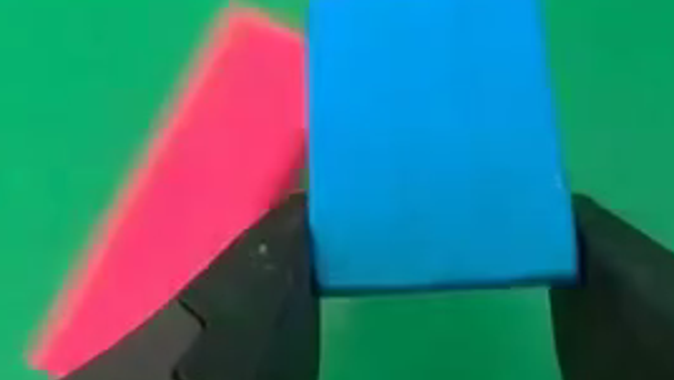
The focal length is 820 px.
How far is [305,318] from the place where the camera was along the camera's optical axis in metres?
0.087

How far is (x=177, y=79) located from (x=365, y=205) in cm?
8.5

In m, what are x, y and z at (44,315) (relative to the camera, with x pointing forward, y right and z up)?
(0.154, -0.054, -0.023)

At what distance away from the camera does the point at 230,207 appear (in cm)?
13.7

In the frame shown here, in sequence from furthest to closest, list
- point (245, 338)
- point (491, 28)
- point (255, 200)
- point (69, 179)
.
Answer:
point (69, 179)
point (255, 200)
point (491, 28)
point (245, 338)

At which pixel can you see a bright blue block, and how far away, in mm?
(436, 134), 90 mm

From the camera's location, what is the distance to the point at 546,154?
8.9 centimetres

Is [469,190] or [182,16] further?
[182,16]

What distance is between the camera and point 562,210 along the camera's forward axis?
0.287 feet

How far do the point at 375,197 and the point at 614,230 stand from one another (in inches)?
1.11

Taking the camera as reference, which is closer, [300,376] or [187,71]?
[300,376]

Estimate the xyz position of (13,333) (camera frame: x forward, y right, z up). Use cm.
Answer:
(15.3, -5.9, -2.6)

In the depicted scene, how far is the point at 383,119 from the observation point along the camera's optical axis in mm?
91

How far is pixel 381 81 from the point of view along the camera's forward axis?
93mm

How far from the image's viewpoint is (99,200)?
15.8 centimetres

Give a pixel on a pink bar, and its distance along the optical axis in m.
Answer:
(174,252), 0.137 m

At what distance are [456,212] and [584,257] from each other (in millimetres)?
15

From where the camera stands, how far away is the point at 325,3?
9.6 centimetres
